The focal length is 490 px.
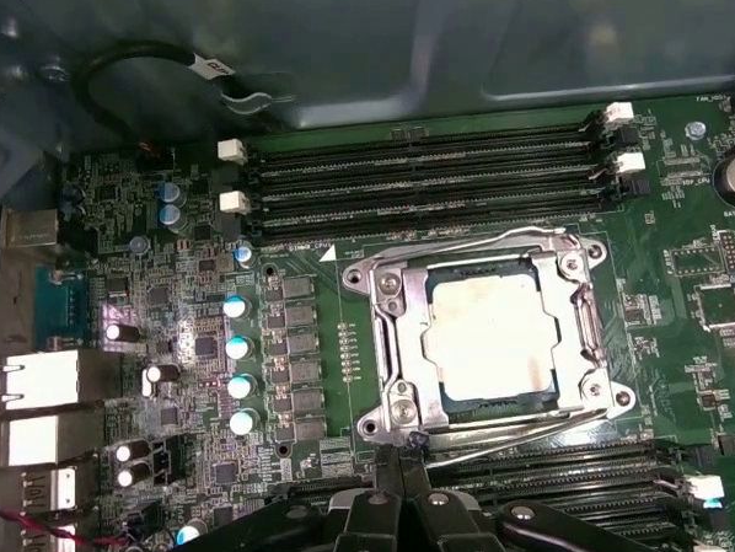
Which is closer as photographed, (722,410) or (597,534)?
(597,534)

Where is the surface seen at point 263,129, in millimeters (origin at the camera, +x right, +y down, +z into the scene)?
(-43, -60, 200)

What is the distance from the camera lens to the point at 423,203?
19.4 cm

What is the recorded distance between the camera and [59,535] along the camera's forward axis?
0.462 feet

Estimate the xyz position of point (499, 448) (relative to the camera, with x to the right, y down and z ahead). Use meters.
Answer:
(0.048, 0.063, 0.177)

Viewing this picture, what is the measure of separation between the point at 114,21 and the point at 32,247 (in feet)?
0.274

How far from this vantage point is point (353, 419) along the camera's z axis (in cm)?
18.0

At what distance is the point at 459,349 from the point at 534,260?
0.045 meters

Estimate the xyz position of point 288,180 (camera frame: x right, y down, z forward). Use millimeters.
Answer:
(-31, -38, 192)

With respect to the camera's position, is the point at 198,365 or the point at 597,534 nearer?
the point at 597,534

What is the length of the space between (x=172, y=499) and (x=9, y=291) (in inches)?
3.61

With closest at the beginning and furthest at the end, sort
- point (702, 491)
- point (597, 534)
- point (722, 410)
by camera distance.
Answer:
point (597, 534) → point (702, 491) → point (722, 410)

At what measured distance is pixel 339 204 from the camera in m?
0.191

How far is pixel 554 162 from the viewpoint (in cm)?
19.4

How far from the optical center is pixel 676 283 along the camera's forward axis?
190 mm

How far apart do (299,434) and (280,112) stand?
123mm

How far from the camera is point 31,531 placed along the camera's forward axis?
0.518 feet

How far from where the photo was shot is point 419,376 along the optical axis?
0.579ft

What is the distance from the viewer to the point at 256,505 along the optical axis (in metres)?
0.174

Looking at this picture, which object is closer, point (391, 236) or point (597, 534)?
point (597, 534)

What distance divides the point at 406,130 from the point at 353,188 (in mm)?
33

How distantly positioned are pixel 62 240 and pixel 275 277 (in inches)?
2.97

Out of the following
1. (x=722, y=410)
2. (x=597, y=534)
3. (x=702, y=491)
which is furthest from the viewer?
(x=722, y=410)
